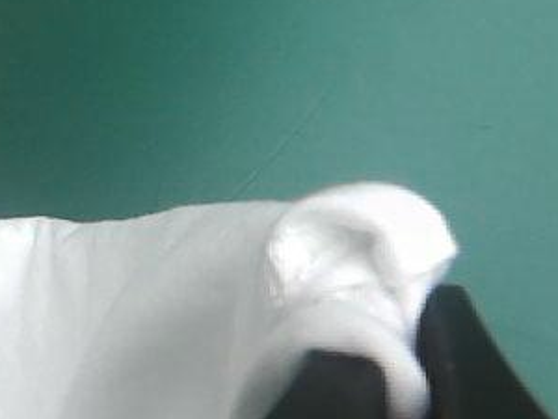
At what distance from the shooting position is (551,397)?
0.27 metres

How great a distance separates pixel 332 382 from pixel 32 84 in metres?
0.23

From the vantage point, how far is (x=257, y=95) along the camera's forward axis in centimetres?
29.4

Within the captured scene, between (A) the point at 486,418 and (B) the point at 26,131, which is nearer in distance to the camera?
(A) the point at 486,418

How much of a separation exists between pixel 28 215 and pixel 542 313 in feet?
0.52

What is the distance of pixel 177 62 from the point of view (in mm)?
298

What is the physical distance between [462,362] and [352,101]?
19.9 cm

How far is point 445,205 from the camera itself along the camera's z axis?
0.28 m

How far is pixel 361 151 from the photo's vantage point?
28.7 centimetres

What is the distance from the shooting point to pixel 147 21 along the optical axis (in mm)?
301

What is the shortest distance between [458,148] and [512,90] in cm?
2.6

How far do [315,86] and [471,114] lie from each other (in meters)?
0.05

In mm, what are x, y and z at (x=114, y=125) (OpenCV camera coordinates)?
(-51, -27, 297)

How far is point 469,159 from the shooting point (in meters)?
0.28

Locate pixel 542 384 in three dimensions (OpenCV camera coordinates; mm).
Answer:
(77, 52, 271)

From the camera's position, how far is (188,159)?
0.960 ft

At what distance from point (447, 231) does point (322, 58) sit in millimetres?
68

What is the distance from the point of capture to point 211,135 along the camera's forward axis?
29.3 cm

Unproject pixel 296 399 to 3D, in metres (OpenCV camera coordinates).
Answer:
(0.002, 0.018, 0.091)
